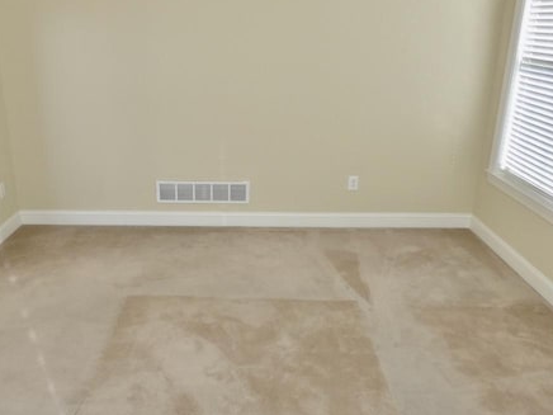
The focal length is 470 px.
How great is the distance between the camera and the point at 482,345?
2760 millimetres

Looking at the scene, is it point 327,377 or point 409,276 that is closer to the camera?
point 327,377

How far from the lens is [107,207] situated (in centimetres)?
407

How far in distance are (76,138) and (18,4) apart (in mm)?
1133

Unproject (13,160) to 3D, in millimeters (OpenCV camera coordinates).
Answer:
(-2258, -401, 3857)

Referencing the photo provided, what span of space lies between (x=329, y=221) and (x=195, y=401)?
2.29 m

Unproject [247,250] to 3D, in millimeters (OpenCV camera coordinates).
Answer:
(-232, 336, 3753)

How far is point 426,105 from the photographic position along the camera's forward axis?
394cm

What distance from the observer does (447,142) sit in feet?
13.3

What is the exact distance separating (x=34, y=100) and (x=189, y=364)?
2606 millimetres

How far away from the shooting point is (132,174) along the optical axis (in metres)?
3.98

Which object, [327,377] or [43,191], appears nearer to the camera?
[327,377]

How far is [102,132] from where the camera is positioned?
3.84 meters

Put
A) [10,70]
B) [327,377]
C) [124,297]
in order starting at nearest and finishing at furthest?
[327,377], [124,297], [10,70]

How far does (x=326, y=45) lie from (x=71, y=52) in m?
2.05

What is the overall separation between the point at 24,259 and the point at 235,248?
1.61 metres

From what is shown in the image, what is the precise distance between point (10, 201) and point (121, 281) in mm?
1453

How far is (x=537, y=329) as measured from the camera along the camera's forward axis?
293cm

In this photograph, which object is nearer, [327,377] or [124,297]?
[327,377]

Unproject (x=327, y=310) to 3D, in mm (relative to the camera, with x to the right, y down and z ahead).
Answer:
(311, 631, 3011)

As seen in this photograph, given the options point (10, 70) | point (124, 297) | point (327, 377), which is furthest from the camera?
point (10, 70)

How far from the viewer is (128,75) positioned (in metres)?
3.69

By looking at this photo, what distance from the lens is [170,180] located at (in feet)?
13.2
